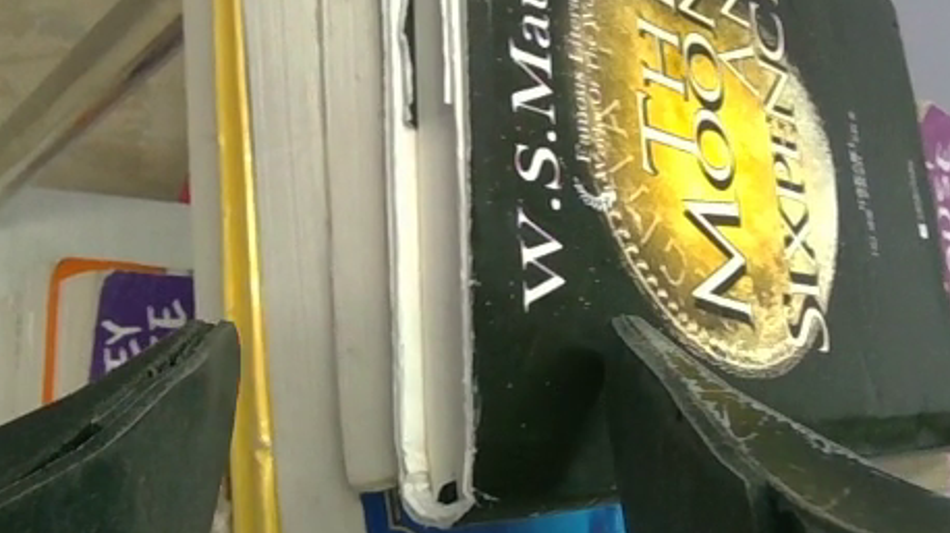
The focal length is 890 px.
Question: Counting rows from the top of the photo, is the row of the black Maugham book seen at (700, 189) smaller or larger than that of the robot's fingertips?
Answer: Smaller

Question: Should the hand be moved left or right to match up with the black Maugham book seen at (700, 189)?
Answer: Right

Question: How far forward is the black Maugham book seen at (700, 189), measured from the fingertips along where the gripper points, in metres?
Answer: Around 0.044 metres

